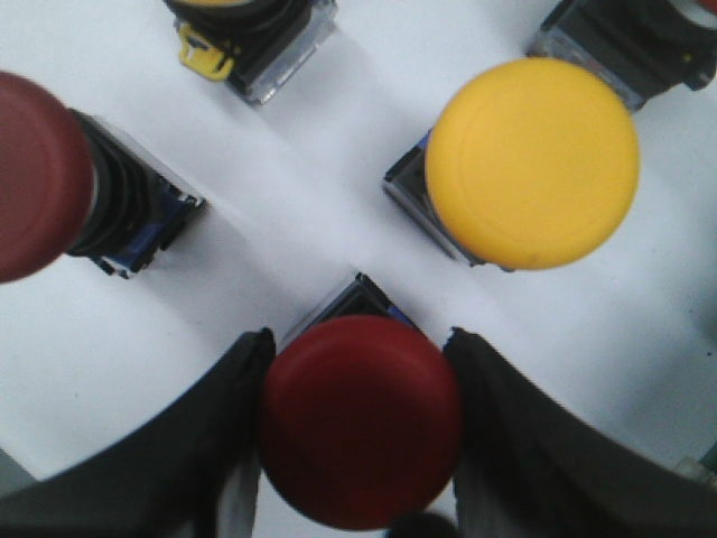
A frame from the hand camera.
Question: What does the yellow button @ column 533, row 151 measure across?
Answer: Best guess: 38 millimetres.

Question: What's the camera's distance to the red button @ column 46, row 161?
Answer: 95 millimetres or so.

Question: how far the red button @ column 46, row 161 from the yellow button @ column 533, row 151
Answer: My estimate is 85 millimetres.

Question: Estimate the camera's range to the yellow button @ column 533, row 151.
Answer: It's 98 millimetres away.

